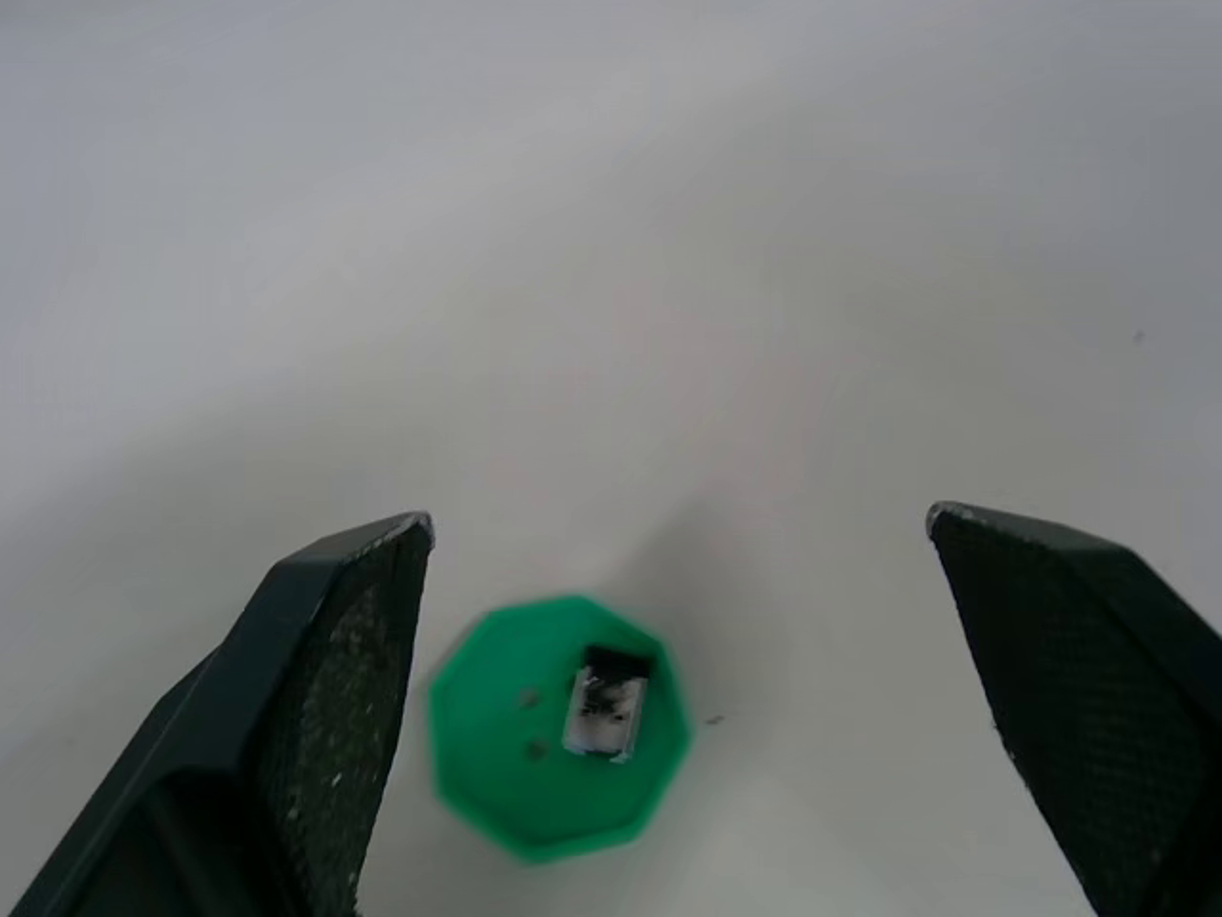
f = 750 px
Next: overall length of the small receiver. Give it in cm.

2.0 cm

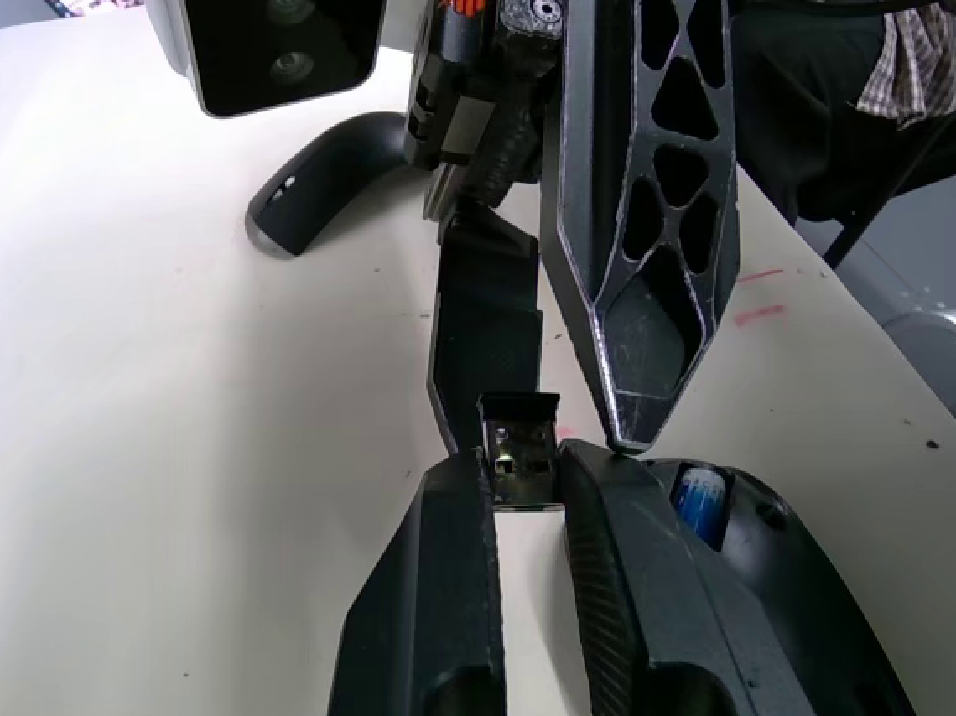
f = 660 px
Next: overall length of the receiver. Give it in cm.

1.7 cm

